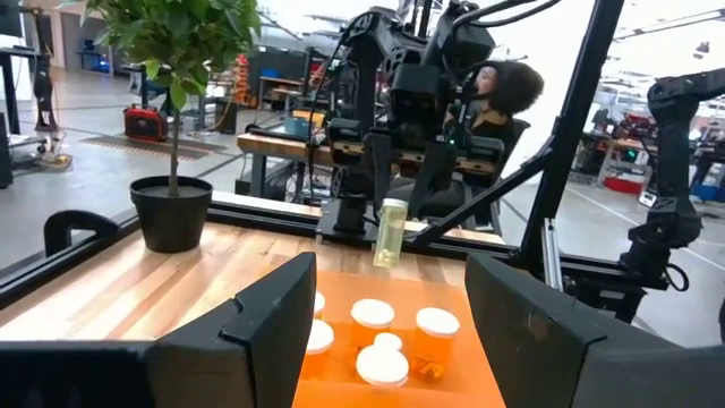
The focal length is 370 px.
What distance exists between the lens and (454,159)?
37.5 centimetres

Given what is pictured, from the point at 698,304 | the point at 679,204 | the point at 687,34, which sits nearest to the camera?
the point at 679,204

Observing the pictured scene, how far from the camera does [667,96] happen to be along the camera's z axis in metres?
0.661

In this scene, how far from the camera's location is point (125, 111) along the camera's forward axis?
4.480 m

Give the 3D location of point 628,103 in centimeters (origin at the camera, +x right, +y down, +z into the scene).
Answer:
(341.8, -133.8, 471.1)

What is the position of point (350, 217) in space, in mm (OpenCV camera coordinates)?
(-28, 20, 722)

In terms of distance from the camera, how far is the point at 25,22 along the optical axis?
3217 millimetres

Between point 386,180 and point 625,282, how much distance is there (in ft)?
2.061

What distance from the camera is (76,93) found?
16.671 ft

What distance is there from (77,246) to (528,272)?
0.770 metres

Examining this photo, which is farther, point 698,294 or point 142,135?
point 142,135

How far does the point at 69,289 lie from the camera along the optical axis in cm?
46.2

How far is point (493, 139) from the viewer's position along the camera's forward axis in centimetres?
38.0

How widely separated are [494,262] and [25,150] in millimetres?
4429

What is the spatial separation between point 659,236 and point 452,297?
1.608ft

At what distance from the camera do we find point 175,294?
0.490m

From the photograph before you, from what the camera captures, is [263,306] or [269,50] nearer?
[263,306]
